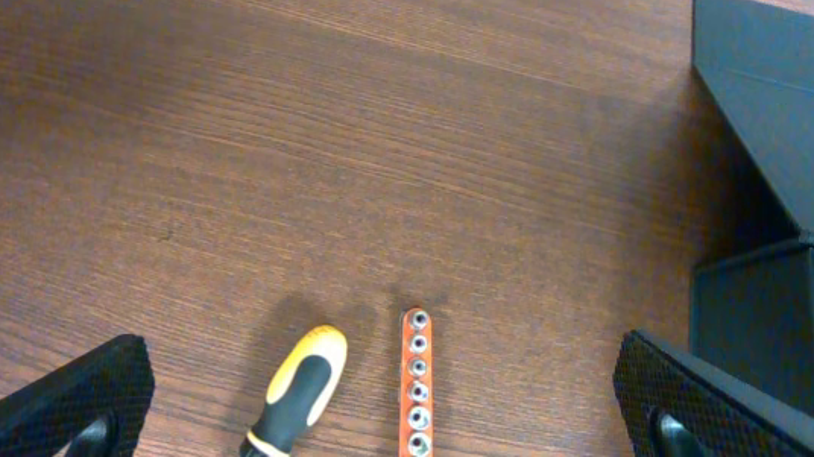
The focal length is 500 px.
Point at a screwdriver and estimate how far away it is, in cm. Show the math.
Pixel: (310, 372)
Edges: (270, 383), (323, 409)
Size in pixels = √((323 − 270)² + (409 − 383)²) = 59 px
Physical size ≈ 3.0 cm
Depth = focal length × physical size / size in pixels = 500 × 3.0 / 59 = 25.4 cm
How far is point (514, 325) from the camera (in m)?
0.295
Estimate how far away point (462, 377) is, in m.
0.282
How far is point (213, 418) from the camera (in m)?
0.262
